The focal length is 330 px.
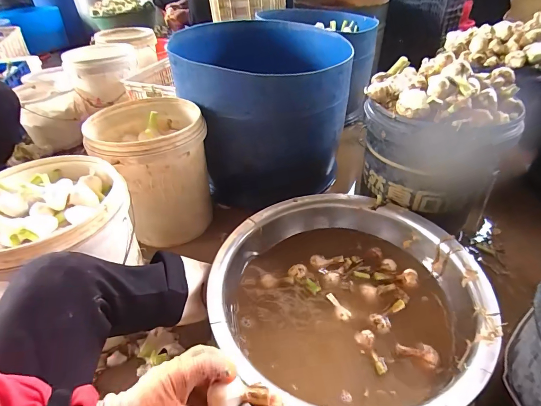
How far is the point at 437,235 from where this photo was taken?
31.11 inches

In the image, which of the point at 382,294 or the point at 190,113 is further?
the point at 190,113

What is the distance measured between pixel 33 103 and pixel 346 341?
1577mm

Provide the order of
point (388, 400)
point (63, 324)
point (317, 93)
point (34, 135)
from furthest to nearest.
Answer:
1. point (34, 135)
2. point (317, 93)
3. point (388, 400)
4. point (63, 324)

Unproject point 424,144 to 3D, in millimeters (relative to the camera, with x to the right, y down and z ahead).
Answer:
(371, -141, 790)

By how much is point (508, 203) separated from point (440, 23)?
1.542m

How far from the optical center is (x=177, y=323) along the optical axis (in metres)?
0.665

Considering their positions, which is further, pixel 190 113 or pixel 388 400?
pixel 190 113

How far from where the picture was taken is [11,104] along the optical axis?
105.1cm

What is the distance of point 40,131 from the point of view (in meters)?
1.496

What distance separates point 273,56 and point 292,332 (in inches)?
44.11

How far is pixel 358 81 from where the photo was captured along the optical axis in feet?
5.345

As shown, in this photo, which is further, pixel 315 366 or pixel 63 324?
pixel 315 366

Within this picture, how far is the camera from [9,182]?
0.717 metres

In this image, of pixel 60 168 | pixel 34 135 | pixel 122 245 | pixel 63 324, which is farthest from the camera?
pixel 34 135

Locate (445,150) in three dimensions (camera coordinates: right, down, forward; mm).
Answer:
(414, -125, 778)

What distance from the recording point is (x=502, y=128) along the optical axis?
2.450 feet

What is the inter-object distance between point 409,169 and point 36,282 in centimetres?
81.5

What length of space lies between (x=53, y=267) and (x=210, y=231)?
26.13 inches

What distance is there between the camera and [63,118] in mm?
1478

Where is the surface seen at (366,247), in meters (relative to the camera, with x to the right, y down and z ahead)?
(0.256, 0.120, 0.877)

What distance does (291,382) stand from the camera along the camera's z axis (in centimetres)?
62.1

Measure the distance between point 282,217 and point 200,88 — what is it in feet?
1.552
